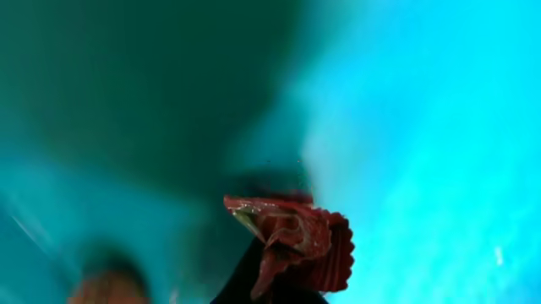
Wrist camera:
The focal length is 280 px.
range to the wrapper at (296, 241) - 8.1 cm.
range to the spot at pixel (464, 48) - 7.2 cm.
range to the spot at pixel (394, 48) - 7.0 cm.
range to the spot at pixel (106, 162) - 8.3 cm.
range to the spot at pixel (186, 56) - 6.7 cm.
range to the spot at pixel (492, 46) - 7.2 cm.
